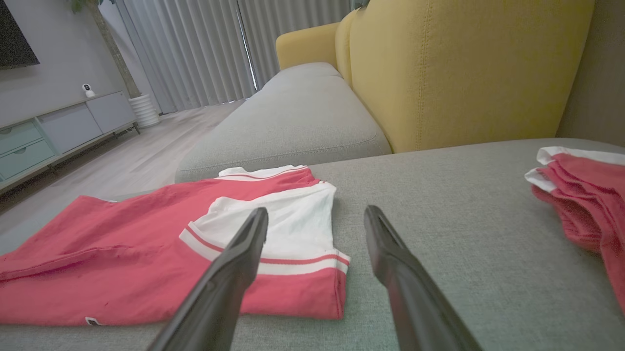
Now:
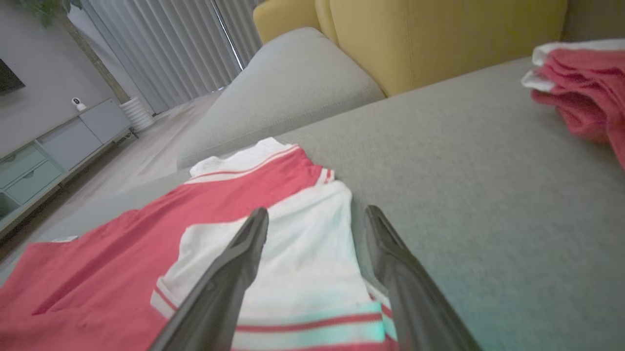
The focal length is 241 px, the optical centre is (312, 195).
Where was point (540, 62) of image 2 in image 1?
[543, 161]
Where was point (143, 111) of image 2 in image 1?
[150, 109]
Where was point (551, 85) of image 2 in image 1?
[552, 186]
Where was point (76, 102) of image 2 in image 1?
[86, 88]
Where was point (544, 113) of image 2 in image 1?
[542, 207]
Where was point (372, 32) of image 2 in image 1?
[387, 87]
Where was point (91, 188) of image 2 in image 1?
[80, 175]
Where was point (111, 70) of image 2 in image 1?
[128, 64]
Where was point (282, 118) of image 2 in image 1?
[290, 150]
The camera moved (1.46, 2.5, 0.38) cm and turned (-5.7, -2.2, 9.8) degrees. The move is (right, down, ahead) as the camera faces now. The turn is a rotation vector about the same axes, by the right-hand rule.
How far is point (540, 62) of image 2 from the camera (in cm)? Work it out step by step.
In image 1: (543, 161)
Lens distortion: too large to triangulate
Estimated depth ≈ 18.4 cm
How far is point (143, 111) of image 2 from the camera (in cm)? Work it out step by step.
In image 1: (150, 109)
Lens distortion: small
With the camera's turn undone = (150, 109) rotated by (5.7, 2.2, -9.8) degrees = (143, 113)
Disparity in y = 113 − 111 = 2 px, too small to triangulate
Estimated depth ≈ 298.2 cm
